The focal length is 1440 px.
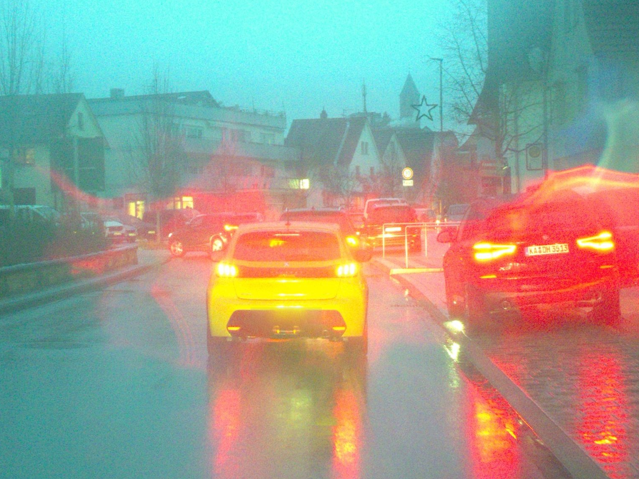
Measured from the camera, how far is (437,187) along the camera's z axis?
3048 inches

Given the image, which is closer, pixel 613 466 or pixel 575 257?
pixel 613 466

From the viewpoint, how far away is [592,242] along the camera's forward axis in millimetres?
17084

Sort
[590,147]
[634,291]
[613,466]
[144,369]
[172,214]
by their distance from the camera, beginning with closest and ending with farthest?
[613,466] < [144,369] < [634,291] < [590,147] < [172,214]

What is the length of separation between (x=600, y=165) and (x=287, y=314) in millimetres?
24204

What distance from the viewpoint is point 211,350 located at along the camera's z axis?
1448cm

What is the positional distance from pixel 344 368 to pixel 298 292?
2.92 feet

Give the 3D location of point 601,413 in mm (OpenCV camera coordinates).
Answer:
(2104, 1291, 10795)

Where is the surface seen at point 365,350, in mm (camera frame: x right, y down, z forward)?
(466, 1117, 14636)

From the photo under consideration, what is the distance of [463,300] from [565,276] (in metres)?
3.91

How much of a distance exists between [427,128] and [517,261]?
60611 mm

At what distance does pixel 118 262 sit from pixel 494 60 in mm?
16888

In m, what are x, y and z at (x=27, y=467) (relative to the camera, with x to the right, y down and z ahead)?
(-1.73, 1.34, 8.53)

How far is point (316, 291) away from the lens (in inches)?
573

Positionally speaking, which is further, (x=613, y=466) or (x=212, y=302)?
(x=212, y=302)

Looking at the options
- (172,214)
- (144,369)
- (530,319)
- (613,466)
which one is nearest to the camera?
(613,466)

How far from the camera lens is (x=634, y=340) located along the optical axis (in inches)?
636

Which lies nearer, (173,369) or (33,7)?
(173,369)

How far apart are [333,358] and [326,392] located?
376 mm

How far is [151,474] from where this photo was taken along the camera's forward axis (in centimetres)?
831

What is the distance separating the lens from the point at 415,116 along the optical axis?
7722cm

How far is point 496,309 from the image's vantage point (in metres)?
17.4

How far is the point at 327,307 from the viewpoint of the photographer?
573 inches
